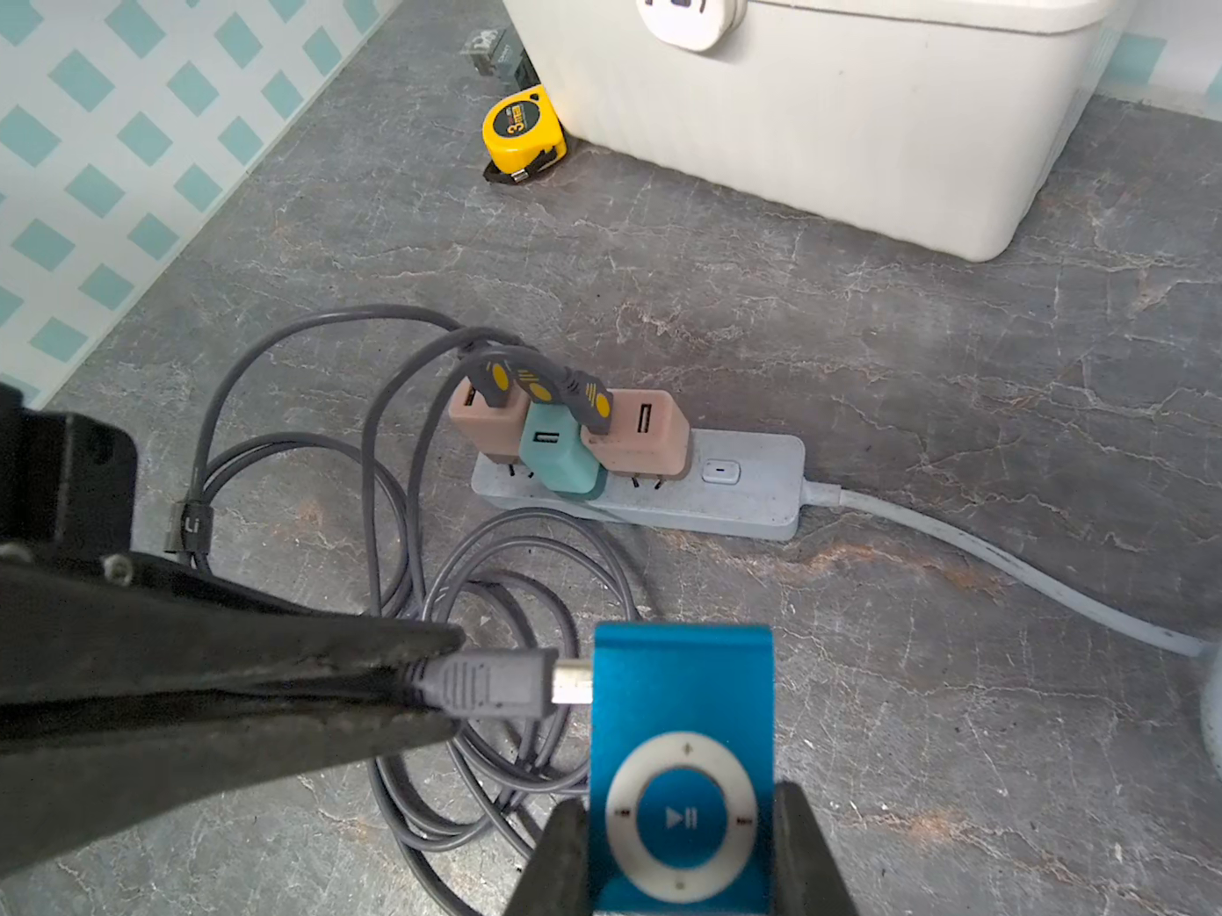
Prompt: Which of the yellow tape measure or the power strip could the wrist camera touch with a shorter straight move?
(A) the power strip
(B) the yellow tape measure
Response: A

Prompt: Treating the image as a 2D array with row 0 at the bottom, is the power strip in a lower-numbered row than the yellow tape measure?
(A) yes
(B) no
Response: A

Prompt: Packing a shelf left to right in the order shown in the photo, does the yellow tape measure go in before or after the power strip?
(A) before
(B) after
Response: A

Prompt: If the gripper always grabs whichever remaining object is closest to the camera, would it grab the power strip later than the yellow tape measure?
(A) yes
(B) no
Response: B

Prompt: Would light from a torch held at the yellow tape measure have to travel right or left across the picture to reach the power strip?
(A) right
(B) left
Response: A

Prompt: Does a band rising from the image's bottom edge touch the yellow tape measure before it touches the power strip?
(A) yes
(B) no
Response: B

